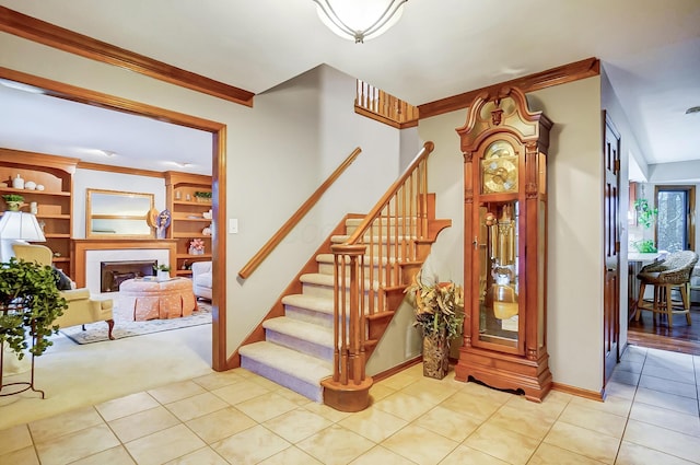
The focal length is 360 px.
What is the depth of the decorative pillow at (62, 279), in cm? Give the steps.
Endpoints: (55, 266), (61, 291)
Actual span ≈ 27.8 cm
Apparent span = √((61 - 55)² + (291 - 266)²) = 26 px
Depth = focal length · actual span / apparent span = 360 · 27.8 / 26 = 384.9 cm
